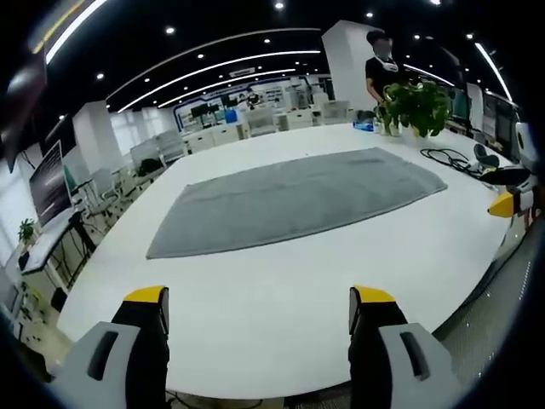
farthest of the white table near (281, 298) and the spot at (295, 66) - the spot at (295, 66)
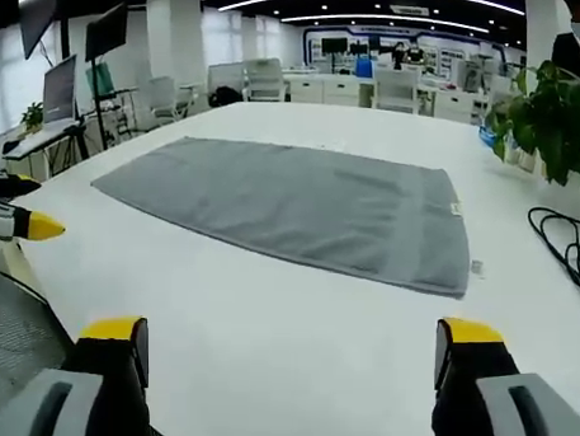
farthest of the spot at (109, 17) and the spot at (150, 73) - the spot at (150, 73)
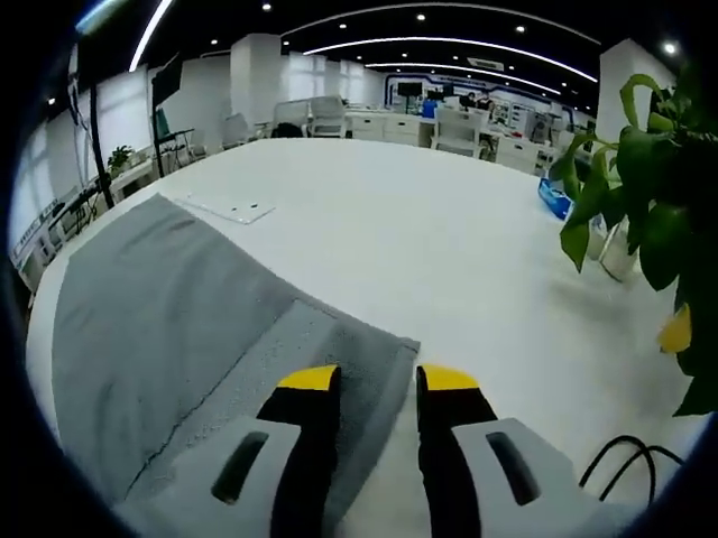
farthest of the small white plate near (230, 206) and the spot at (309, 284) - the small white plate near (230, 206)
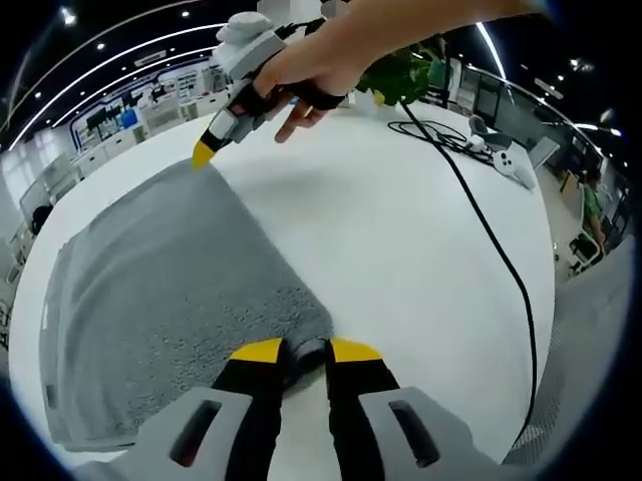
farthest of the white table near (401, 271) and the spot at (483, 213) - the spot at (483, 213)
